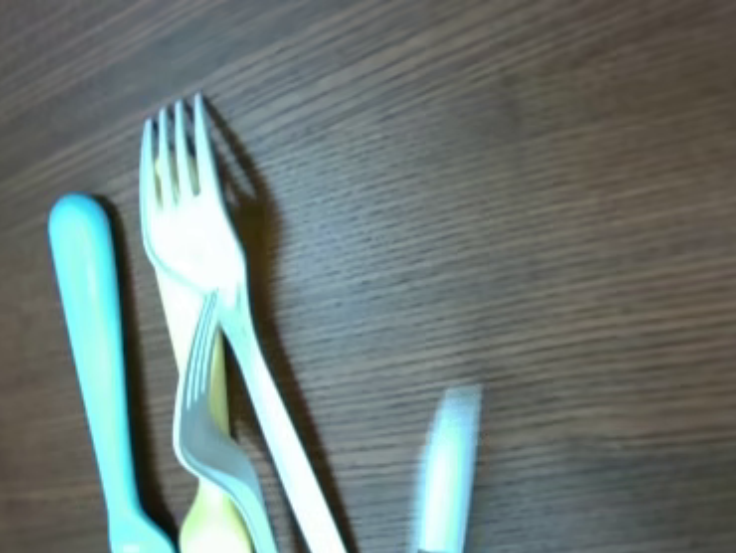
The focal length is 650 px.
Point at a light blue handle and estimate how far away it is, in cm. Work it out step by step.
Location: (80, 239)
Endpoints: (73, 196), (130, 511)
Apparent span = √((130 - 73)² + (511 - 196)²) = 320 px
Physical span ≈ 10.2 cm
Distance = focal length · physical span / apparent span = 650 · 10.2 / 320 = 20.7 cm
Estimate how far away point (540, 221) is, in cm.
16.5
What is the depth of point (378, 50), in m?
0.168
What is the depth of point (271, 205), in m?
0.186
